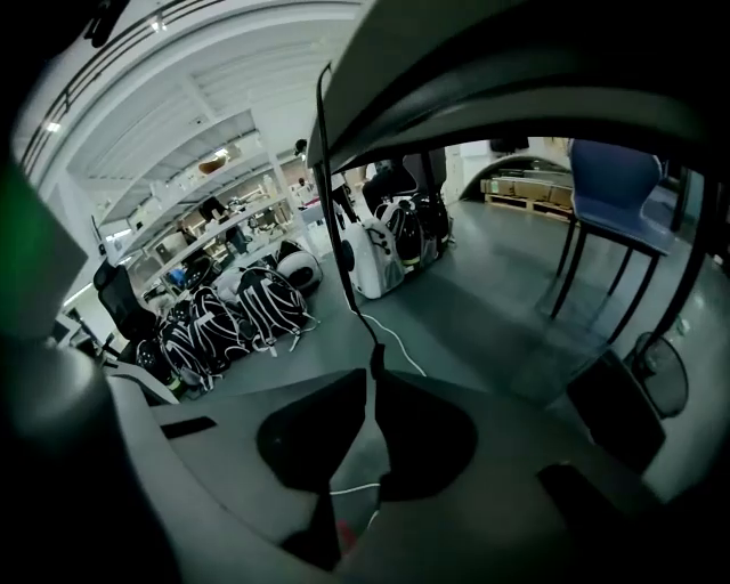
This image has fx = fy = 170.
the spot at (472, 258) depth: 101 cm
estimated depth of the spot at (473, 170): 217 cm
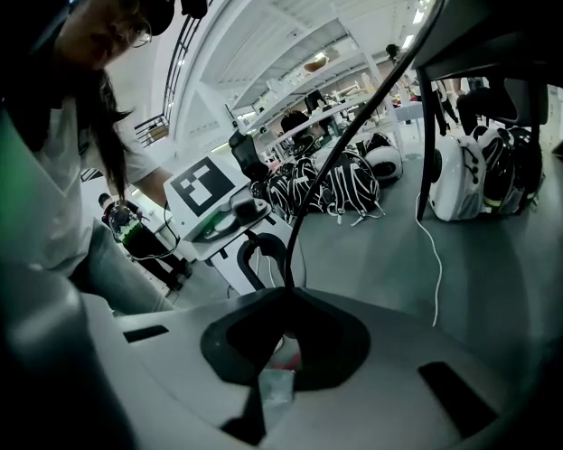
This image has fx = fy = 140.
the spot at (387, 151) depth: 71 cm
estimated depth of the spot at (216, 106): 170 cm
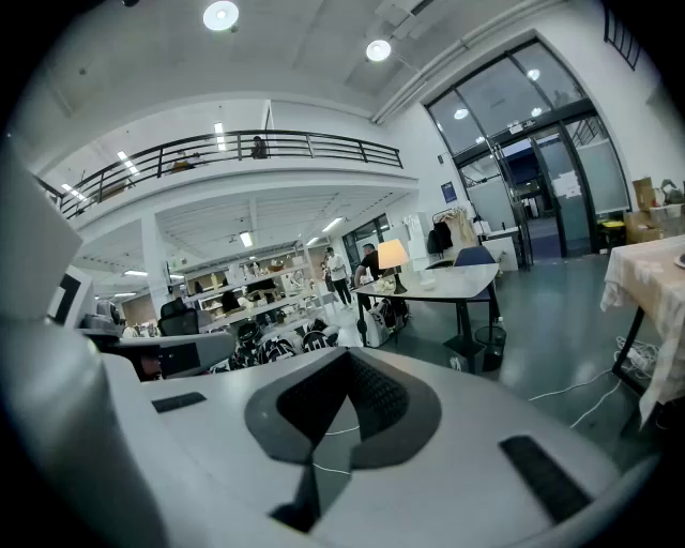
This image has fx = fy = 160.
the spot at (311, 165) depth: 230 cm
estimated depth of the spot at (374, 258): 242 cm
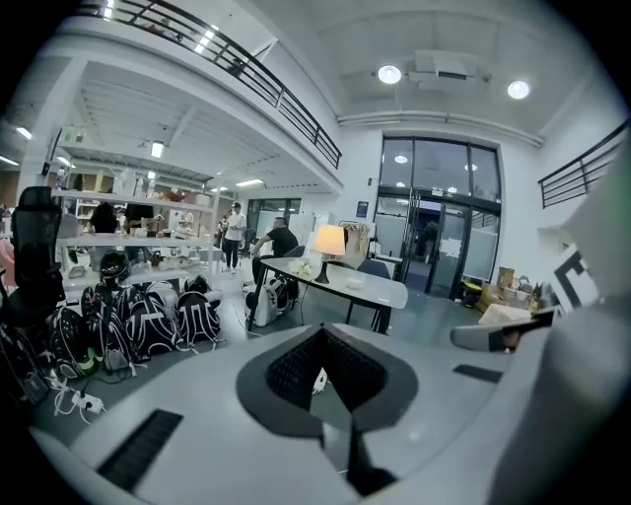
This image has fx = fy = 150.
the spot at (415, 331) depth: 167 cm
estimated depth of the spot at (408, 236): 346 cm
